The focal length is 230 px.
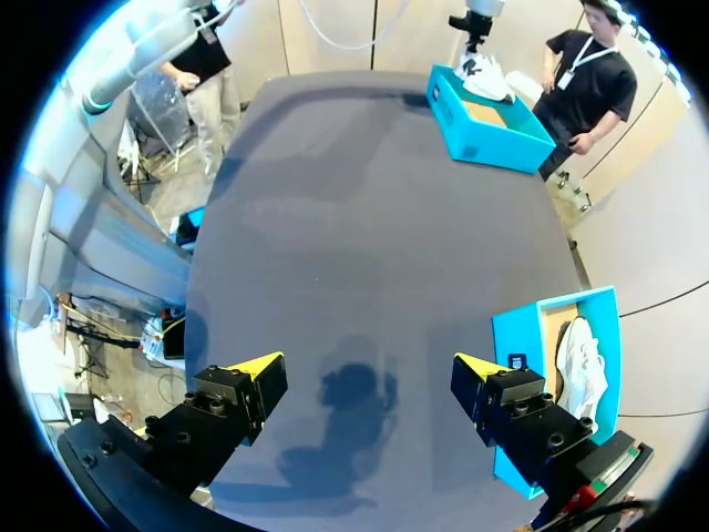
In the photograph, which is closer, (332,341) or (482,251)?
(332,341)

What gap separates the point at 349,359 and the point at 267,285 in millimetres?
208

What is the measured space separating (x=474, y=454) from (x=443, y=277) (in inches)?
15.01

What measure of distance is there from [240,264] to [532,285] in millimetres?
641

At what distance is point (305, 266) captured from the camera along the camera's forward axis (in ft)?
1.423

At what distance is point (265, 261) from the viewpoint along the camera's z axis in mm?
433

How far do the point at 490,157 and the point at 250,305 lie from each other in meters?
0.679

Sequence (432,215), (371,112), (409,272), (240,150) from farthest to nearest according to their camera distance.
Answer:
(371,112)
(240,150)
(432,215)
(409,272)

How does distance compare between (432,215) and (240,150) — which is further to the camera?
(240,150)

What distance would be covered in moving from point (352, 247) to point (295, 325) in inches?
7.20

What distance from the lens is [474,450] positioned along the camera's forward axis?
331mm

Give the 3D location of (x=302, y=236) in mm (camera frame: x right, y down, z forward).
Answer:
(-135, -72, 453)

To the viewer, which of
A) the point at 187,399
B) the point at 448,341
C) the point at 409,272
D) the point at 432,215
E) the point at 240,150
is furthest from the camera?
the point at 240,150

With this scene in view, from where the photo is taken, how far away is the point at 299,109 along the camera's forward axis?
0.594 meters

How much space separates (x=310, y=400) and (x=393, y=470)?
21.1 centimetres

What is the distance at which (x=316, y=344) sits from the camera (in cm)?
39.1

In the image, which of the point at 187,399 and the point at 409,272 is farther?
the point at 409,272

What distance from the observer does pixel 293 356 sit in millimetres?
381

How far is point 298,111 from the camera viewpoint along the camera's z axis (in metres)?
0.590

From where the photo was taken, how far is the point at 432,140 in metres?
0.563

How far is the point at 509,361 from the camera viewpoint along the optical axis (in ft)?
1.141

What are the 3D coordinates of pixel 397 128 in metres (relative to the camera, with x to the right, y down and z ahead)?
(0.077, -0.412, 0.572)

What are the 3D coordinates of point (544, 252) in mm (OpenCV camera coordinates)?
(445, -52, 474)
